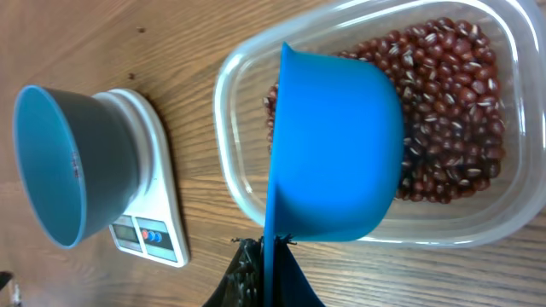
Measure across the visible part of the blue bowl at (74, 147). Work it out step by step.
Actual size ≈ 13.8 cm
Opposite edges: (48, 89), (103, 227)
Size in pixels = sqrt((103 - 48)^2 + (227 - 89)^2) = 149 px
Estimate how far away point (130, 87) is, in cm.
35.3
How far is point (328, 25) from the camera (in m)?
0.136
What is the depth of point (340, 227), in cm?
10.7
